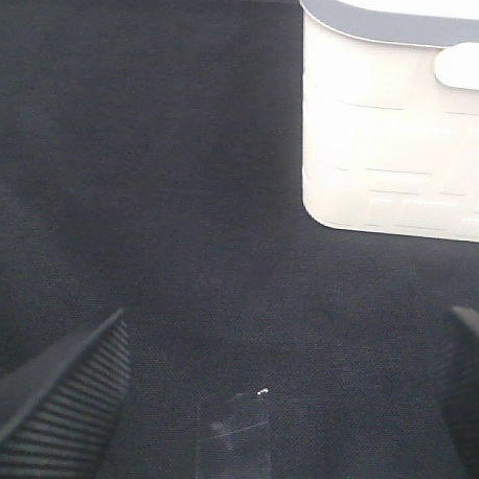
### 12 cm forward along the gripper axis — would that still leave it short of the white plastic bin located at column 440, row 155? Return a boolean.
true

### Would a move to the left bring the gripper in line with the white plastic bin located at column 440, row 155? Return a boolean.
false

